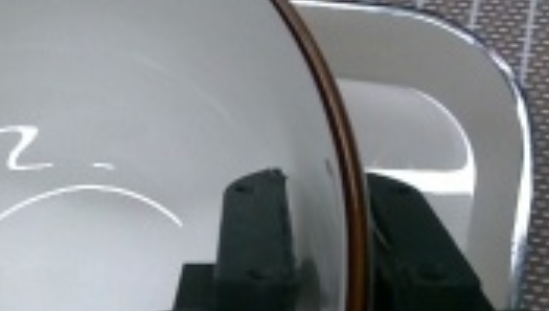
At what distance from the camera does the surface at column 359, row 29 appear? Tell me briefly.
0.147 m or so.
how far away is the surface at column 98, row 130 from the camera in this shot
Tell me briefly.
Around 0.117 m.
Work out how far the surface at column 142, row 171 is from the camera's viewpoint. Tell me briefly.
Estimated at 0.119 m.
